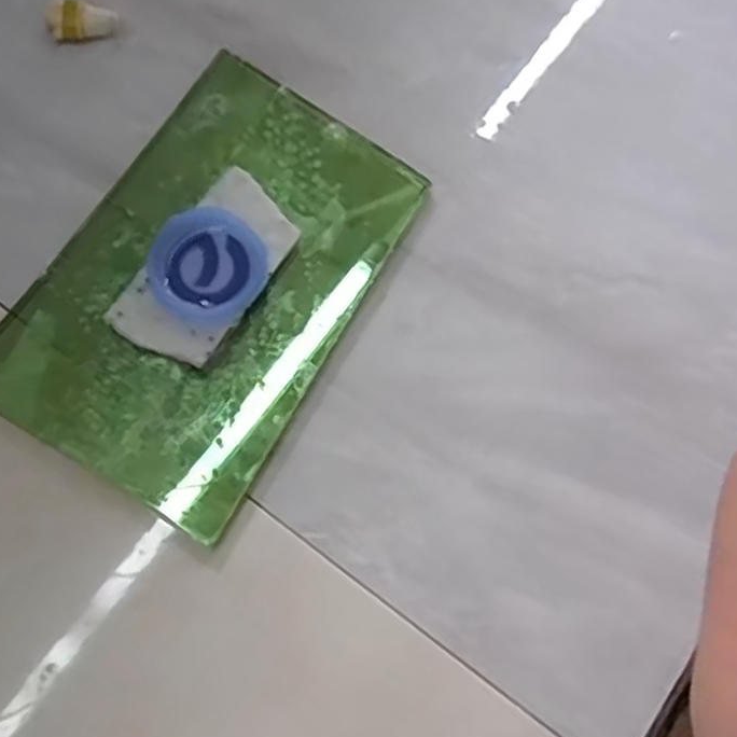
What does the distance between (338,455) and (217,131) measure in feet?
0.28

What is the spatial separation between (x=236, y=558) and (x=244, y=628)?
0.01 metres

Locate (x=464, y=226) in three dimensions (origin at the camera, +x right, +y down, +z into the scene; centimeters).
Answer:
(2.4, -3.5, 19.6)

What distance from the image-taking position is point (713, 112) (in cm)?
21.2

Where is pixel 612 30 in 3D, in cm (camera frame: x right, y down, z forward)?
(6.5, -9.1, 21.7)

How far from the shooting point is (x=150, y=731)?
16.0cm

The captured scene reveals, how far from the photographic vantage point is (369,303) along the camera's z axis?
0.19 meters

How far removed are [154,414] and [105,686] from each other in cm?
5.8

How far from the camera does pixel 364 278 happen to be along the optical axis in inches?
7.32

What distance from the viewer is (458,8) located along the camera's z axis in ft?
0.70

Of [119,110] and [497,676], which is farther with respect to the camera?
[119,110]

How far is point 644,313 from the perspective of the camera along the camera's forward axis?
194 mm

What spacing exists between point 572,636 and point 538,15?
0.16 m

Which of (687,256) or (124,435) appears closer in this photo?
(124,435)

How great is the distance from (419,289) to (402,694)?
9.1cm

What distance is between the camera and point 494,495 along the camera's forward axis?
0.587 feet

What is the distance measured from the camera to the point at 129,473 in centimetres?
16.9

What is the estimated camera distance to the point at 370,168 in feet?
0.64

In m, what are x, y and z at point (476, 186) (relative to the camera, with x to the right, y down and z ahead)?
(0.027, -0.045, 0.199)

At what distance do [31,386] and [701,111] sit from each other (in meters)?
0.18

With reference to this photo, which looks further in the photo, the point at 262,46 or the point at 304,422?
the point at 262,46
